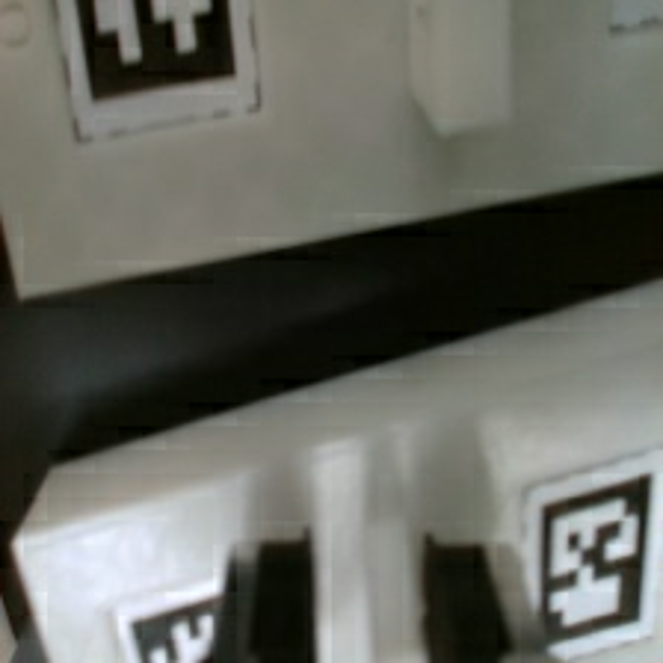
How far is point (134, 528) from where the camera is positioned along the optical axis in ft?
0.23

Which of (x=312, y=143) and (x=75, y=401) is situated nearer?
(x=312, y=143)

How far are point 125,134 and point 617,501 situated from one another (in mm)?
87

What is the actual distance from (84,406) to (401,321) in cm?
6.0

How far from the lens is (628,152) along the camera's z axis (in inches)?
2.67

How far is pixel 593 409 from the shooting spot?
0.256 ft

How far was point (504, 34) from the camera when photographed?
4.8 cm

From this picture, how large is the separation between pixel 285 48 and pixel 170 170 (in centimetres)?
1.9

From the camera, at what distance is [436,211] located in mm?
69

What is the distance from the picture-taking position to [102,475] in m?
0.07

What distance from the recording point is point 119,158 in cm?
6.6

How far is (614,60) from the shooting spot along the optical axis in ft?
0.21

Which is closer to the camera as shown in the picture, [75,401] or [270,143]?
[270,143]

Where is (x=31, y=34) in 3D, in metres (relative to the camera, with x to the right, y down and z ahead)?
(-0.040, -0.022, 0.062)

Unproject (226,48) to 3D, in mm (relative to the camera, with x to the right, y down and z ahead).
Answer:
(-15, -21, 63)

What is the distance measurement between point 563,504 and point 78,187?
8.3cm

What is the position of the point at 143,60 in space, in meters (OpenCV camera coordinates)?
(-0.026, -0.020, 0.063)

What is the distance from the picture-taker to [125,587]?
2.82 inches

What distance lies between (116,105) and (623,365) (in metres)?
0.08
